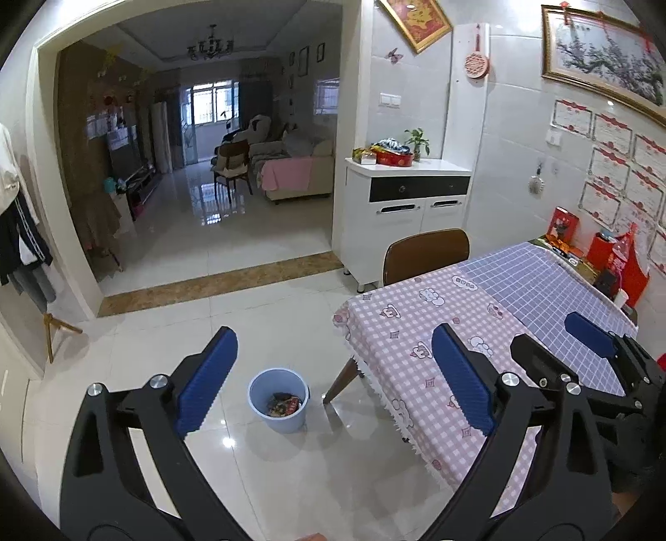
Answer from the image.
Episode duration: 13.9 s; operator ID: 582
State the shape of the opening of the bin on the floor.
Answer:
The bin's opening is round.
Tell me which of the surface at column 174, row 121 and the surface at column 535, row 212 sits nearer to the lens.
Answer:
the surface at column 535, row 212
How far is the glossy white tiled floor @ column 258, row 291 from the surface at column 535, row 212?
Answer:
1.98 m
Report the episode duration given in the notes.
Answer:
The episode duration is 13.9 s.
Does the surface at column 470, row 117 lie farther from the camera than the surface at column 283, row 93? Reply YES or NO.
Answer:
NO
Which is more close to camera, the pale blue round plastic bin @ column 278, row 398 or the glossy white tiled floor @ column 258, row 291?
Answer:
the pale blue round plastic bin
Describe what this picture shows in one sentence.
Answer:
Two black grippers with blue pads reach into a bright dining area with a cloth-covered table, a bin on a shiny tiled floor, and a living room beyond a wide archway.
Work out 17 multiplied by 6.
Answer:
17 multiplied by 6 is 102.
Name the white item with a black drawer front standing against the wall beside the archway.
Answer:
A cabinet
